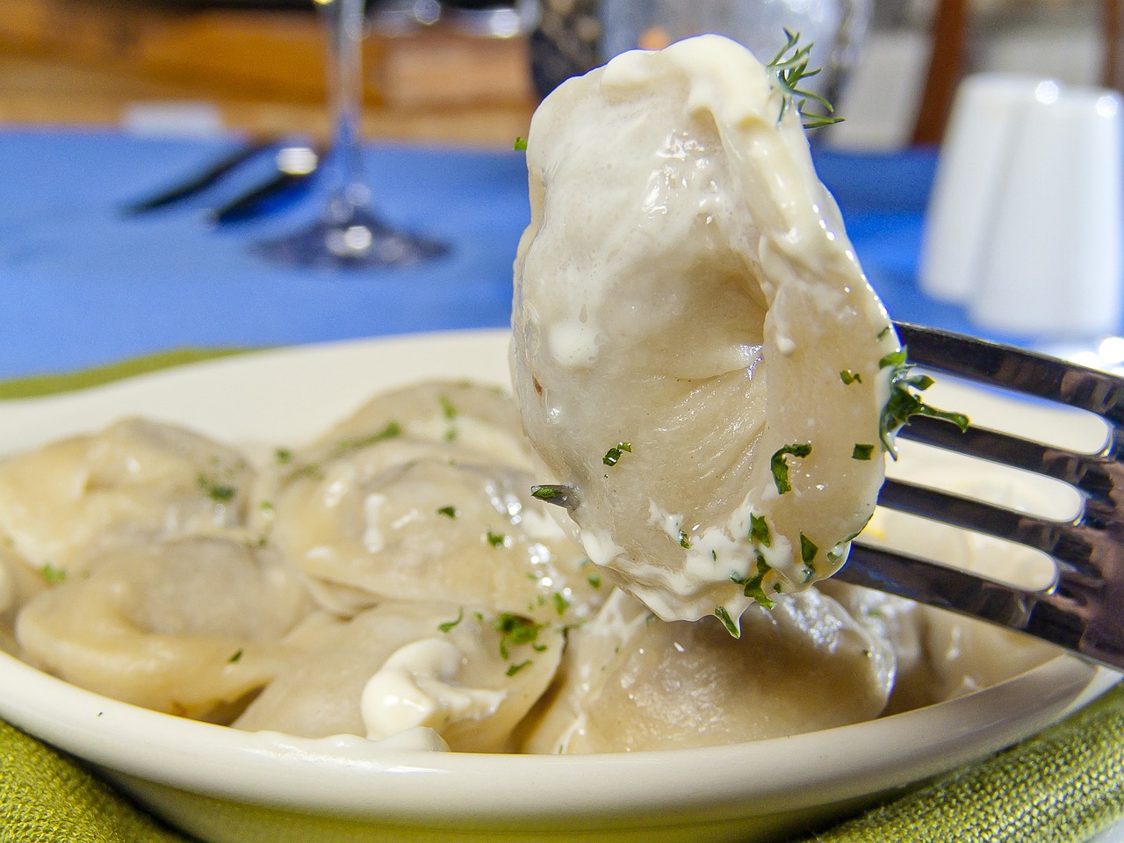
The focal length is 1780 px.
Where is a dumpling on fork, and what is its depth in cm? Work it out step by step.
Position in the image: (697, 333)
Opposite edges: (647, 54), (738, 616)
Apparent size = sqrt((738 - 647)^2 + (616 - 54)^2) = 569 px
Physical size ≈ 5.3 cm
Distance = focal length * physical size / apparent size = 1780 * 5.3 / 569 = 16.6 cm
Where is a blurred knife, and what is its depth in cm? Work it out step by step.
Position in the image: (199, 179)
Opposite edges: (129, 215), (274, 140)
Apparent size = sqrt((274 - 129)^2 + (215 - 140)^2) = 163 px
Physical size ≈ 5.1 cm
Distance = focal length * physical size / apparent size = 1780 * 5.1 / 163 = 55.7 cm
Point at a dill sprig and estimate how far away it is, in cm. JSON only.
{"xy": [793, 80], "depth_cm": 15.5}
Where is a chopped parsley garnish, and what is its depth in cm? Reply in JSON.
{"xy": [907, 399], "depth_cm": 15.6}
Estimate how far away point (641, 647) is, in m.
0.20
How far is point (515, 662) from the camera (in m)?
0.20
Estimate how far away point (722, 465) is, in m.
0.17
